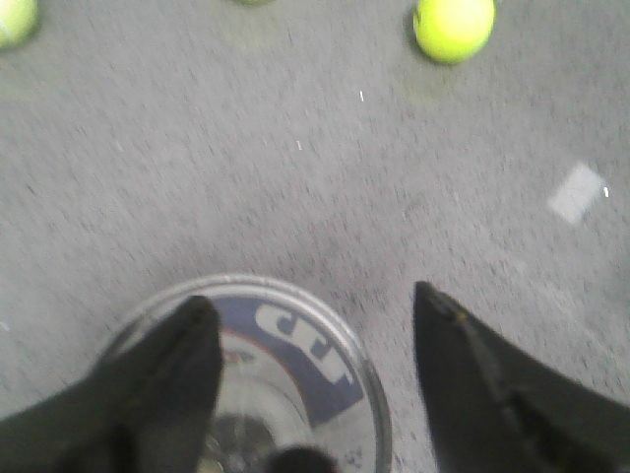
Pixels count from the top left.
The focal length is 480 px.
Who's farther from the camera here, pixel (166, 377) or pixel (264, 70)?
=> Pixel (264, 70)
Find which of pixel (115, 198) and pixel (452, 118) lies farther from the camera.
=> Pixel (452, 118)
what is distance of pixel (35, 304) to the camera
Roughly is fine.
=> 0.31 meters
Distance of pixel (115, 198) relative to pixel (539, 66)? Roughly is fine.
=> 0.39 meters
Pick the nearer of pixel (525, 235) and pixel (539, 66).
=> Pixel (525, 235)
